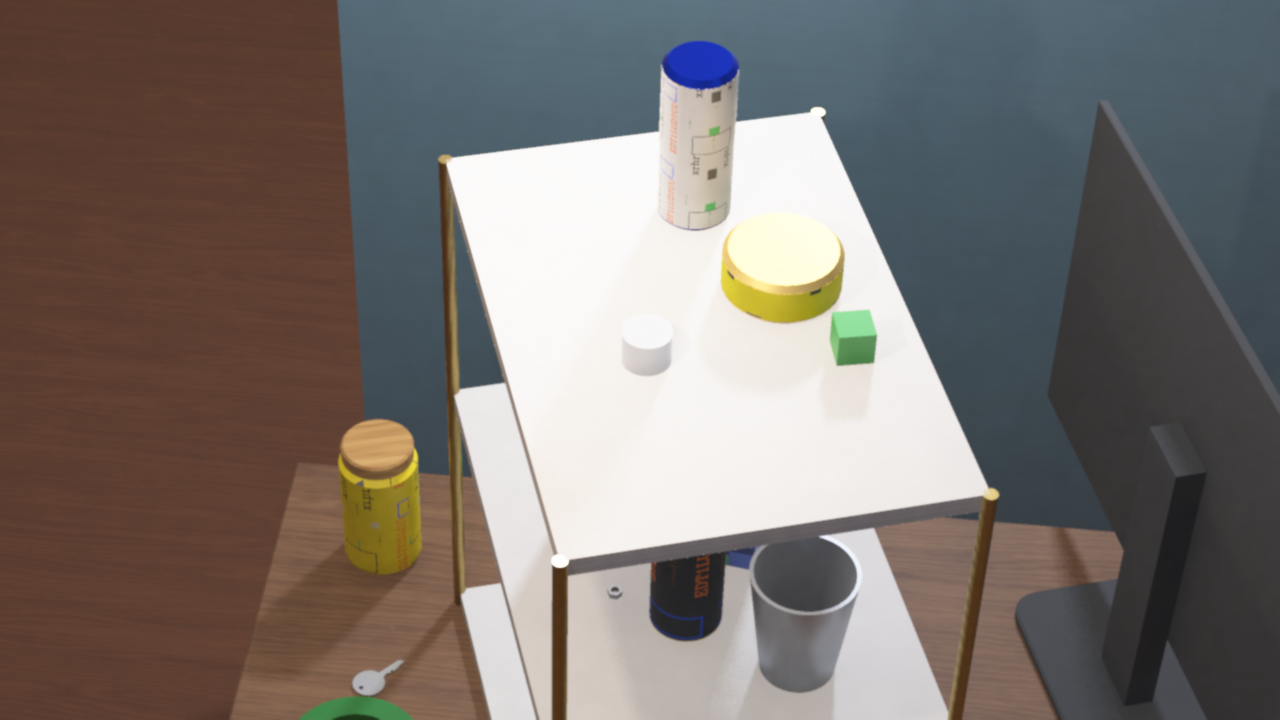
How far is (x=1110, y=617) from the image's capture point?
2234mm

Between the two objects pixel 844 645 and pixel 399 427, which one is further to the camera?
pixel 399 427

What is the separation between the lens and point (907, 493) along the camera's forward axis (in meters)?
1.74

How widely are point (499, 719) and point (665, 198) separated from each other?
513mm

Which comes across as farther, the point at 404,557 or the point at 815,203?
the point at 404,557

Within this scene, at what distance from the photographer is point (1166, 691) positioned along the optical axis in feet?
7.36

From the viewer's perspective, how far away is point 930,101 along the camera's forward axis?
2.52 metres

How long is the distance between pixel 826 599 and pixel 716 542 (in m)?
0.24

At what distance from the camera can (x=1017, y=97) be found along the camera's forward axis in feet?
8.21

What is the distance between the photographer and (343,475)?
226.4 centimetres

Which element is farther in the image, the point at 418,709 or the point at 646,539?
the point at 418,709

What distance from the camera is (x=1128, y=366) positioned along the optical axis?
218.7 centimetres

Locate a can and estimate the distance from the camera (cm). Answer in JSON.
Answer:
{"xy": [697, 135], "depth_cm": 186.5}

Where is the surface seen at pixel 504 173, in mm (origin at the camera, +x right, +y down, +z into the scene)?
(-99, -136, 1972)

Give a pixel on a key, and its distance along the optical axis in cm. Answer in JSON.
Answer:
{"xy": [373, 680], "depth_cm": 224.3}

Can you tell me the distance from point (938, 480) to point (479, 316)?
1071mm

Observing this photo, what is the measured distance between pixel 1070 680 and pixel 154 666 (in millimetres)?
1286

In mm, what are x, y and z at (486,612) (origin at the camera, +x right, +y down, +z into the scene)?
(-130, 213, 2284)

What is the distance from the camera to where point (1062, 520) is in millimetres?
2874
